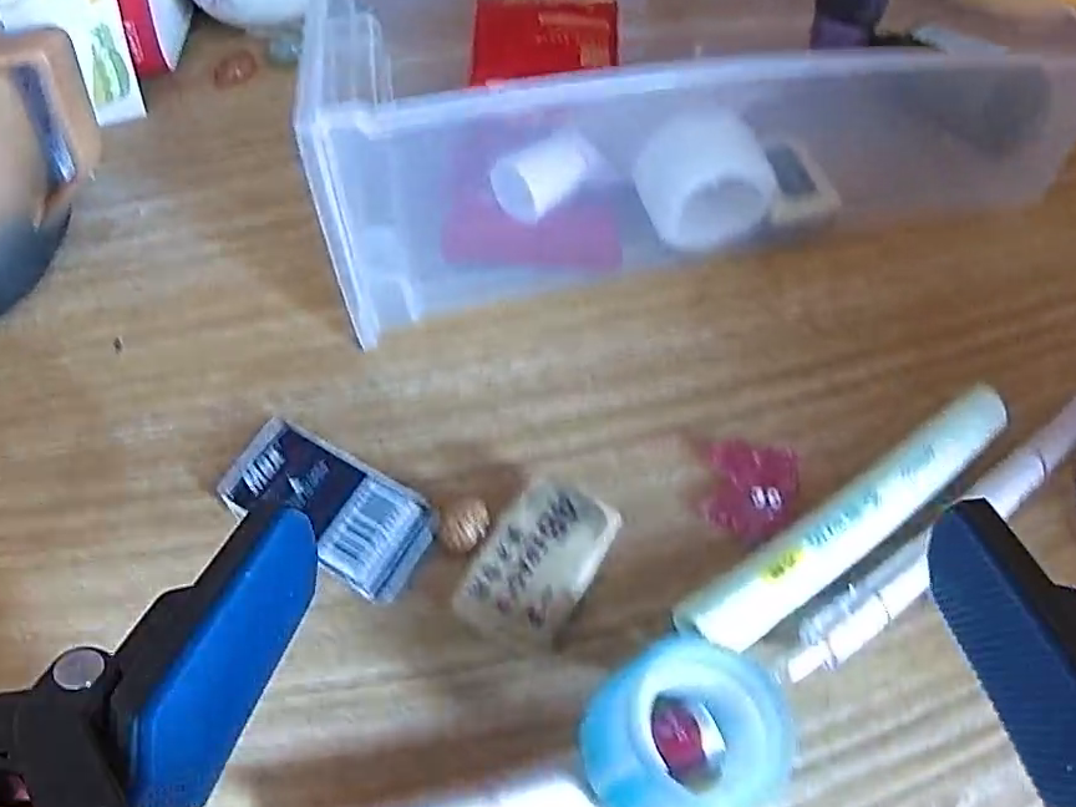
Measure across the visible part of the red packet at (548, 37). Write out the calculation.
Physical span ≈ 5.5 cm
Edges: (472, 37), (619, 37)
Apparent span = 619 - 472 = 147 px
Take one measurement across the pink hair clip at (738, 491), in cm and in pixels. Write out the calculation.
Physical span ≈ 2.4 cm
Edges: (703, 491), (798, 491)
Apparent span = 798 - 703 = 95 px
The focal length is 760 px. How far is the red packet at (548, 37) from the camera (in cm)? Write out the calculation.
Distance = focal length · physical span / apparent span = 760 · 5.5 / 147 = 28.4 cm
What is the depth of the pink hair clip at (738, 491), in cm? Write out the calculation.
Distance = focal length · physical span / apparent span = 760 · 2.4 / 95 = 19.2 cm
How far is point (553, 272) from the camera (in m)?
0.219
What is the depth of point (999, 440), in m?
0.200
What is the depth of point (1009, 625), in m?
0.078
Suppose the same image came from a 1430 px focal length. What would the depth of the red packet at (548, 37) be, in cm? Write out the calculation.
Distance = focal length · physical span / apparent span = 1430 · 5.5 / 147 = 53.5 cm
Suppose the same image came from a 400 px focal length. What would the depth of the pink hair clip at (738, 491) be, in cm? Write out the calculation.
Distance = focal length · physical span / apparent span = 400 · 2.4 / 95 = 10.1 cm
